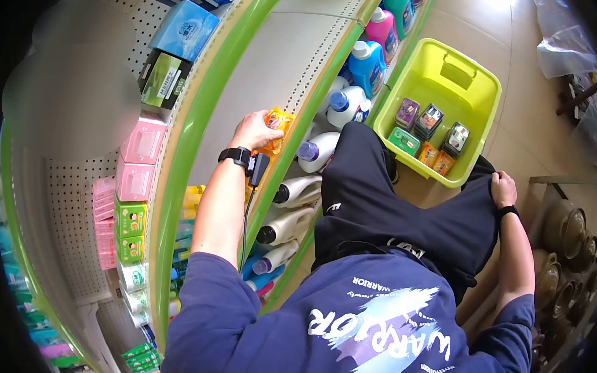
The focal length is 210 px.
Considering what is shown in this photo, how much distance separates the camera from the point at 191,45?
0.710 ft

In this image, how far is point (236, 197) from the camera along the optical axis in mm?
356

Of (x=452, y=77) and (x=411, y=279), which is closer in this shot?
(x=411, y=279)

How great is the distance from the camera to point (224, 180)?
342mm

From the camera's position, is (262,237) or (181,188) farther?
(262,237)

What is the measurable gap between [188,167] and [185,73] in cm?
14.4

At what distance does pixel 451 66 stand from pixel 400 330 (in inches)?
35.89

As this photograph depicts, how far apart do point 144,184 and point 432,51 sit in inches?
38.76

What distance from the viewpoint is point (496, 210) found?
314 mm

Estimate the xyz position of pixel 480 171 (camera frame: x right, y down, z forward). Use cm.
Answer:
(63.3, -5.8, 51.3)

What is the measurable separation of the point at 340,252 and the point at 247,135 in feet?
0.968

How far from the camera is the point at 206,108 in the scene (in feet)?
0.784

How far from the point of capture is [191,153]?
0.846ft

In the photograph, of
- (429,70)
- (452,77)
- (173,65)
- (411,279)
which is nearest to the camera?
(173,65)

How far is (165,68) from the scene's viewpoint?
0.210m

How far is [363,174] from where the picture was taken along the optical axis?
0.434 m

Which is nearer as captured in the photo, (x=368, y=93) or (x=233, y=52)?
(x=233, y=52)

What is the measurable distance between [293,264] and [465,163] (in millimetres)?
857

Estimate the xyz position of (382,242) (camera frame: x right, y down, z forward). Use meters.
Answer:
(0.163, 0.109, 0.368)

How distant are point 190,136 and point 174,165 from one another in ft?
0.161

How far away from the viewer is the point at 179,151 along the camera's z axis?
250 mm

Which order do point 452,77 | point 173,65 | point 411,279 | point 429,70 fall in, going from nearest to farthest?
point 173,65 < point 411,279 < point 452,77 < point 429,70

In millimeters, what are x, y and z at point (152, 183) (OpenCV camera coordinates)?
(-251, -7, 291)
